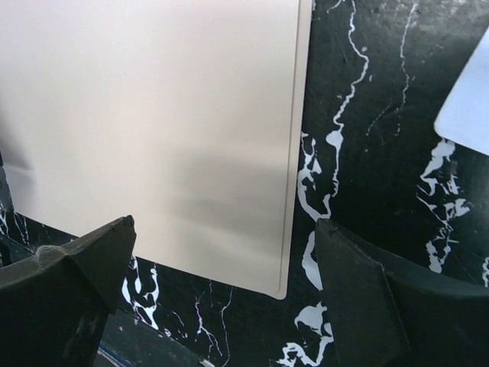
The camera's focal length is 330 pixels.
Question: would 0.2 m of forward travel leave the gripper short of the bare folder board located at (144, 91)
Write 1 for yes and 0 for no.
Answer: 0

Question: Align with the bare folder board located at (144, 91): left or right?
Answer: left

